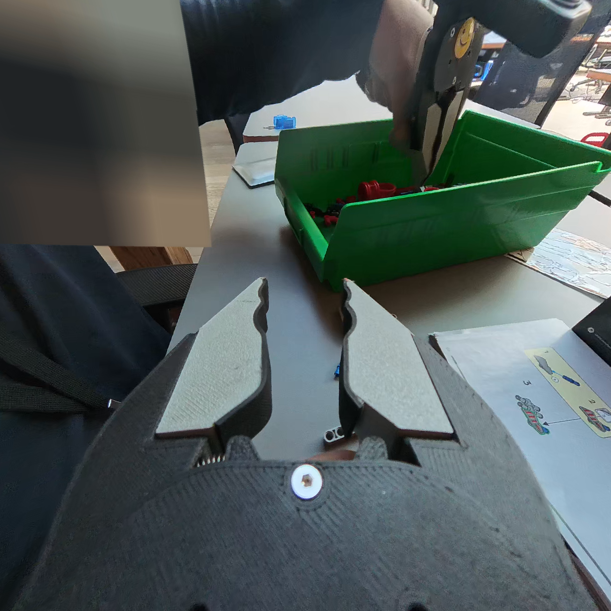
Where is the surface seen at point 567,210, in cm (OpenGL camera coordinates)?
(27.5, 9.9, -26.9)

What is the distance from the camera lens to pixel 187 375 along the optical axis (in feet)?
0.25

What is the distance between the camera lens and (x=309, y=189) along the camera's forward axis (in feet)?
1.22

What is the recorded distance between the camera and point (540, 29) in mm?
183

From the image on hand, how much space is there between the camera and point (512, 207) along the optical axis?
240mm

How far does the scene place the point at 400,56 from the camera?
0.849 feet

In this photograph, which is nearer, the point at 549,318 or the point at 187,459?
the point at 187,459

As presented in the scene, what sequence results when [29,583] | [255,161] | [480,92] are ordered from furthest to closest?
[480,92], [255,161], [29,583]

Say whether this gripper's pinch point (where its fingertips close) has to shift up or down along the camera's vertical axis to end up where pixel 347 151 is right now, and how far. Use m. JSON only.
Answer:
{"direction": "up", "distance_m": 0.198}

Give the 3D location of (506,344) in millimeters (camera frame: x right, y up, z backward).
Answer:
(172, -33, -220)

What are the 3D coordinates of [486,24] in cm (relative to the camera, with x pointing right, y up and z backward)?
(14.3, 22.2, -20.2)

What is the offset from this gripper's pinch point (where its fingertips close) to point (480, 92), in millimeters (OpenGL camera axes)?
(887, 1064, -1144)

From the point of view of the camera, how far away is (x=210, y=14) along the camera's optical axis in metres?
0.26

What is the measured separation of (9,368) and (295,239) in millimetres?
283

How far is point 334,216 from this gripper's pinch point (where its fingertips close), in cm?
23.9

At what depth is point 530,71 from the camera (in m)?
1.10

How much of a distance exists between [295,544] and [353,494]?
13 mm

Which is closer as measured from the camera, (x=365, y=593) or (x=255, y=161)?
(x=365, y=593)

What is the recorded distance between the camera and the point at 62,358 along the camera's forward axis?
20.4cm

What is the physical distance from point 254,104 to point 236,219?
146mm

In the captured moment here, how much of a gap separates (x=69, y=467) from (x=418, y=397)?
0.774 feet

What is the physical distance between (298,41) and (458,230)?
26.5 cm

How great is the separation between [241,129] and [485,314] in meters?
1.10

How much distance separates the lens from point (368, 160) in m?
0.37

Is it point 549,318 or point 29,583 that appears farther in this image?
point 549,318

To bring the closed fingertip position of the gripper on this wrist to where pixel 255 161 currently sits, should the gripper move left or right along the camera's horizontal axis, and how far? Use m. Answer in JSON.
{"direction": "left", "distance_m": 0.101}

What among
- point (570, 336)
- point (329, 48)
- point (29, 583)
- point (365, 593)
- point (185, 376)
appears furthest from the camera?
point (329, 48)
